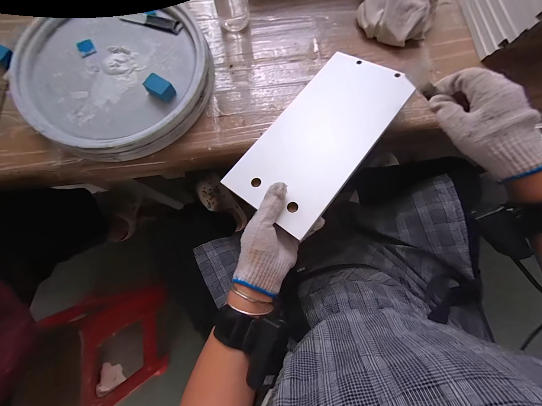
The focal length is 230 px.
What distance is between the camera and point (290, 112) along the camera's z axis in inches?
14.17

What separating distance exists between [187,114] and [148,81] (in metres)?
0.071

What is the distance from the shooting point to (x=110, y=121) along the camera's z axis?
341mm

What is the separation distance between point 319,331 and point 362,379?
68mm

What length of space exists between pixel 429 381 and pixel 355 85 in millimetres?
372

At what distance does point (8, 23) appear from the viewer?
42.9cm

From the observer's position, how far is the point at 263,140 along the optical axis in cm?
34.6

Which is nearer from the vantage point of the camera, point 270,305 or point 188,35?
point 270,305

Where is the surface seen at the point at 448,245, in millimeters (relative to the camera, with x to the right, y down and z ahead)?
(303, 72, 391)

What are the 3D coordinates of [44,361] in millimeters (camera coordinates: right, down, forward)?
(-511, 357, 515)

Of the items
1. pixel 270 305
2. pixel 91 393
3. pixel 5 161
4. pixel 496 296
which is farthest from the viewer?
pixel 91 393

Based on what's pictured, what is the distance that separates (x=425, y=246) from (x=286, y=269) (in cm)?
26.7

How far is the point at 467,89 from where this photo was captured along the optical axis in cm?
26.0

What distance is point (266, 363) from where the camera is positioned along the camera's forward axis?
229mm

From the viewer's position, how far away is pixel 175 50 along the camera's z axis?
37.6 centimetres

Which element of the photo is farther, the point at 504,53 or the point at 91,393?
the point at 91,393

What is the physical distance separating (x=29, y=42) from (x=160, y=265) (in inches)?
38.42

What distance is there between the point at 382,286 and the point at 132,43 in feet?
1.845

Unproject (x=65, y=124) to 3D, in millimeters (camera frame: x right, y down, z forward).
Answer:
(-309, -118, 343)

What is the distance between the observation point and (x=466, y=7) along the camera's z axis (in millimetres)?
410

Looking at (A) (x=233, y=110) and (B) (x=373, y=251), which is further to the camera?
(B) (x=373, y=251)

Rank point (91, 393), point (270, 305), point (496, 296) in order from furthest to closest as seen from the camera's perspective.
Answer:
1. point (91, 393)
2. point (496, 296)
3. point (270, 305)

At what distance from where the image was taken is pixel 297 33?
16.00 inches
